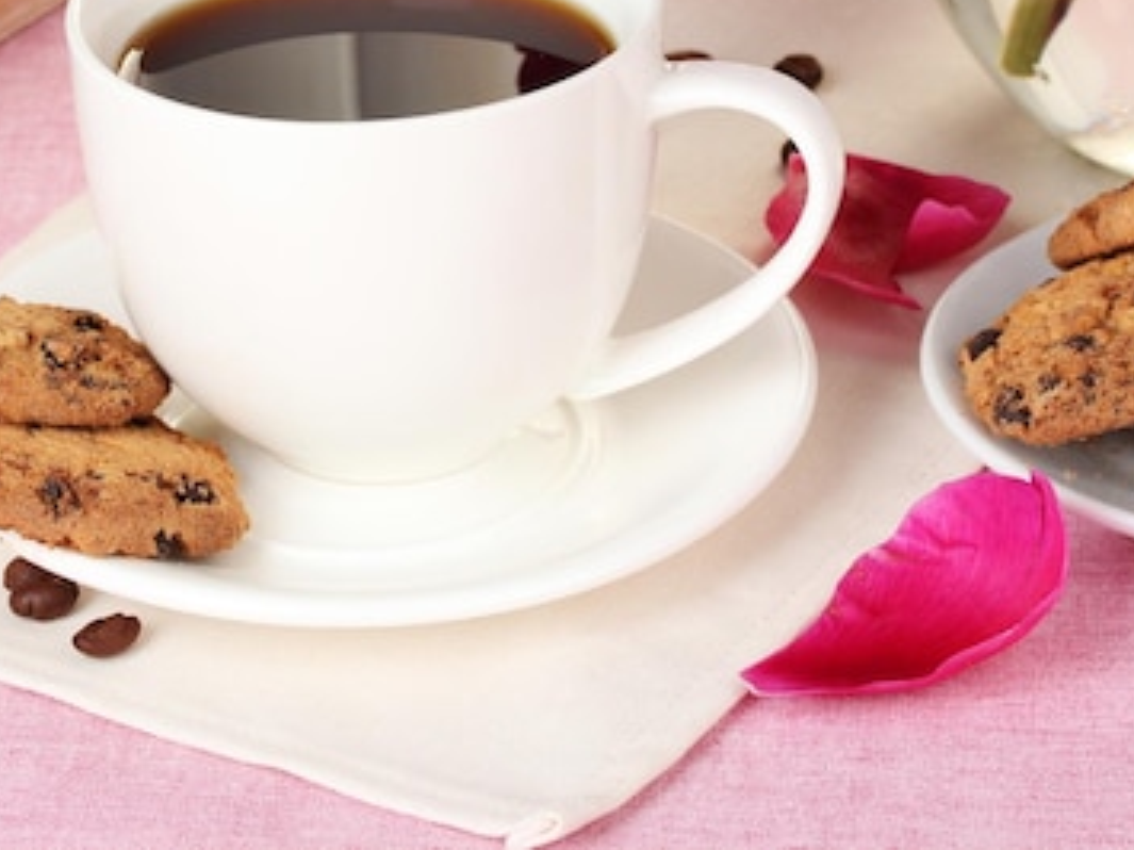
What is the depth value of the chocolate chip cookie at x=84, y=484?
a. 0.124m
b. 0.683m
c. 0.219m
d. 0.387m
b
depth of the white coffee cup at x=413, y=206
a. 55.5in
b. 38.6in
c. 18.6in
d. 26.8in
d
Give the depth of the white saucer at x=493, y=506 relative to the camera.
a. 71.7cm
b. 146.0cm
a
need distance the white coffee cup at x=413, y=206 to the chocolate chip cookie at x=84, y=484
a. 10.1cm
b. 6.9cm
b
